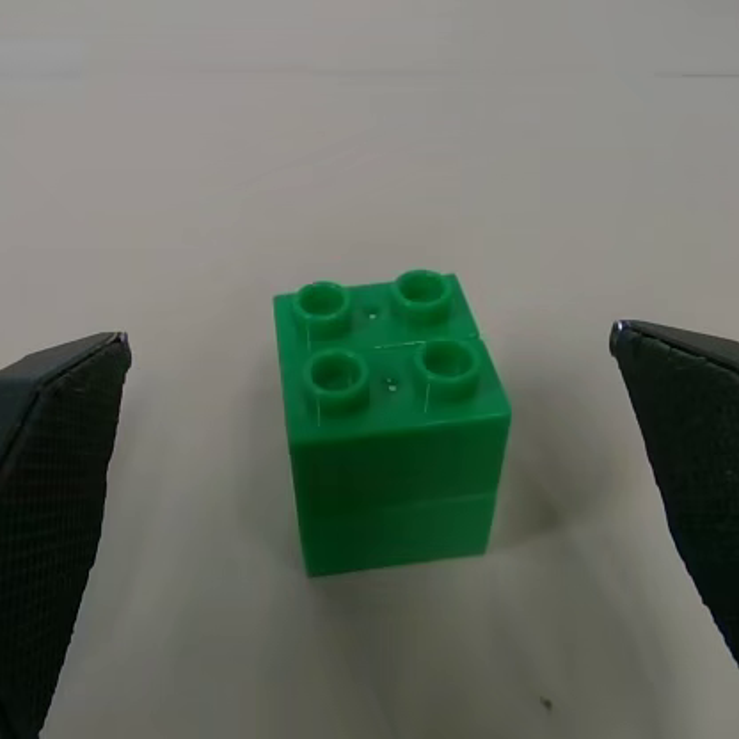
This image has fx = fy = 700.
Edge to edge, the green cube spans 3.2 cm.
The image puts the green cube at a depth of 10.0 cm.
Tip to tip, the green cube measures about 4.8 cm.
